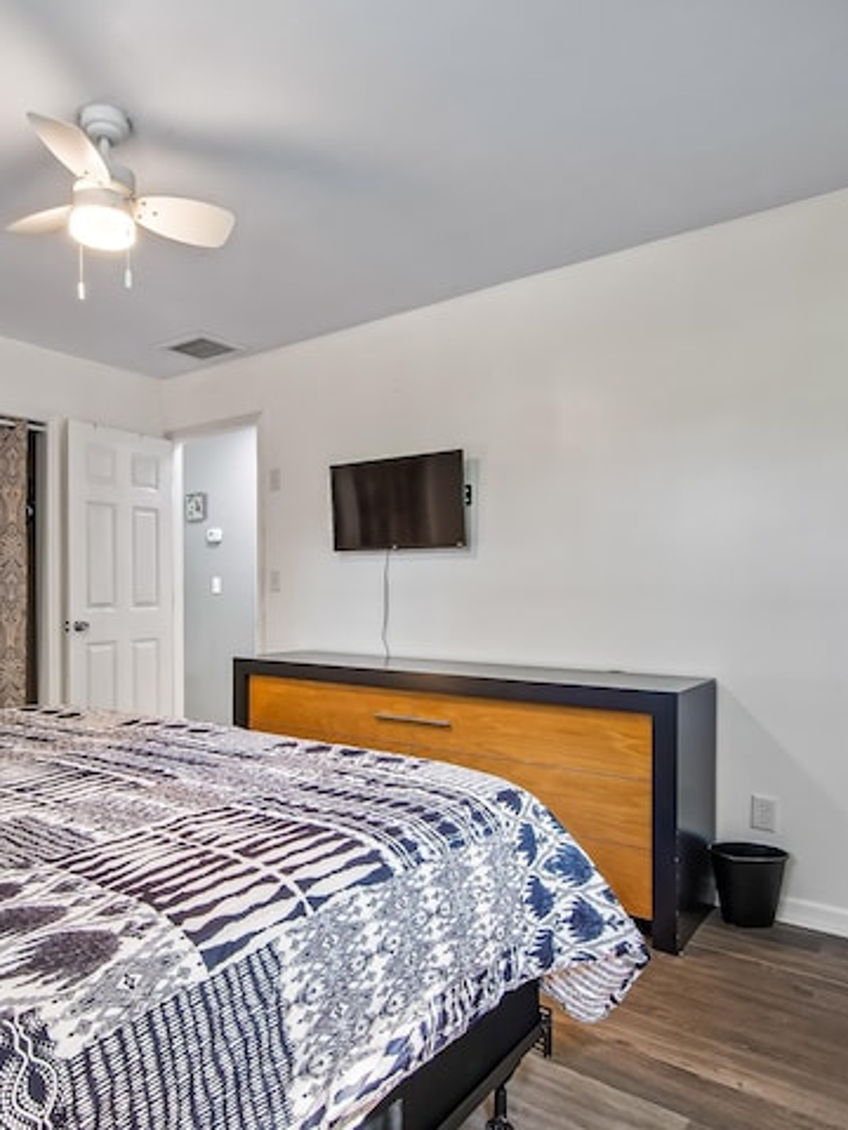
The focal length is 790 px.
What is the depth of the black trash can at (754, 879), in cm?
262.5
